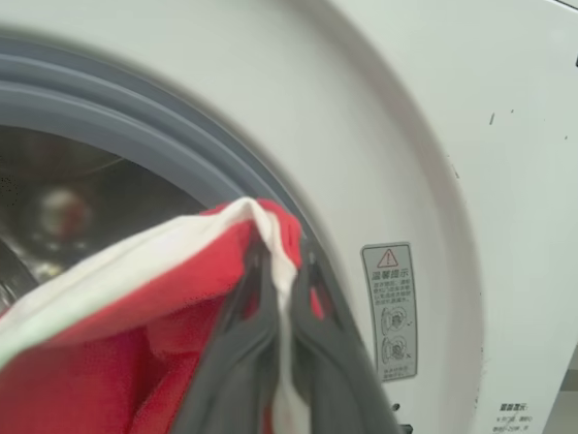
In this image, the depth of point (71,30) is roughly 16 centimetres.
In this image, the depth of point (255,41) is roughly 17 centimetres.
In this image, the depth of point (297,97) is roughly 18 centimetres.
